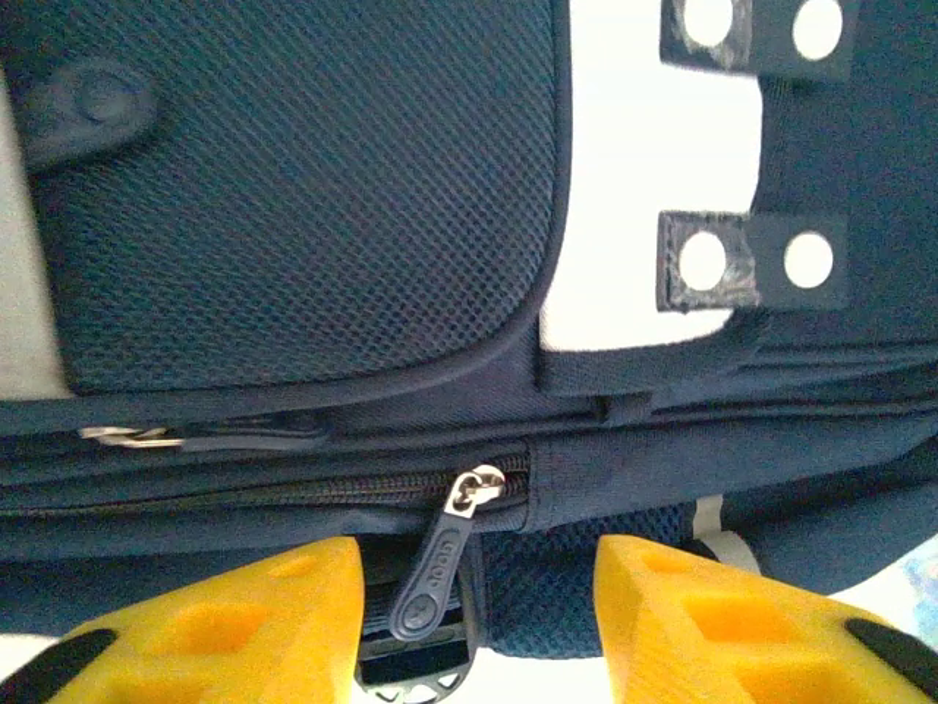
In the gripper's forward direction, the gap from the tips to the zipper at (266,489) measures 2.4 centimeters.
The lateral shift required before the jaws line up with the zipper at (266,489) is 4.3 centimeters left.
